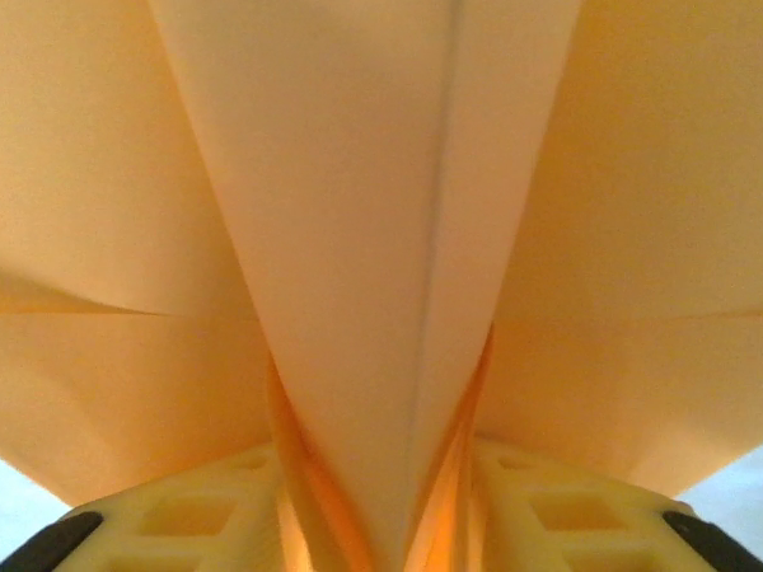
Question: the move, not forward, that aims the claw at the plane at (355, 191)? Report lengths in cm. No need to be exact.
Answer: 0 centimeters left / 5 centimeters up

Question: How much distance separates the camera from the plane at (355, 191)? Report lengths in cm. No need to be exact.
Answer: 7 centimeters

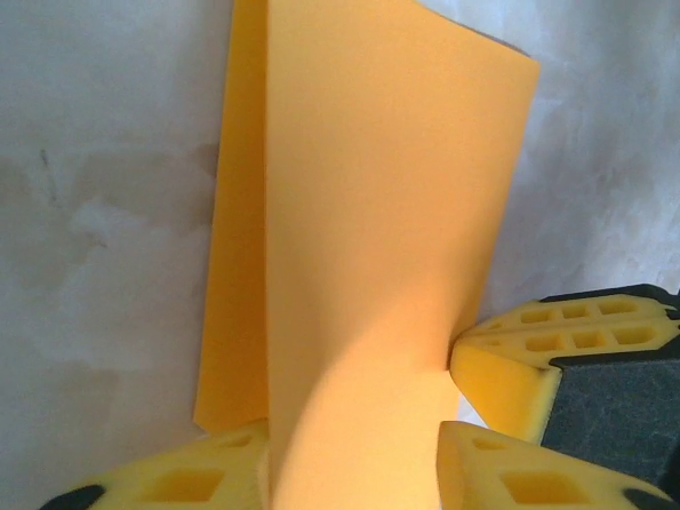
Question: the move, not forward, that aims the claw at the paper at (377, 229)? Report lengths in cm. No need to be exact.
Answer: 0 centimeters right / 3 centimeters up

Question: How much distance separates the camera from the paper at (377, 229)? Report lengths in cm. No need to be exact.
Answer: 11 centimeters

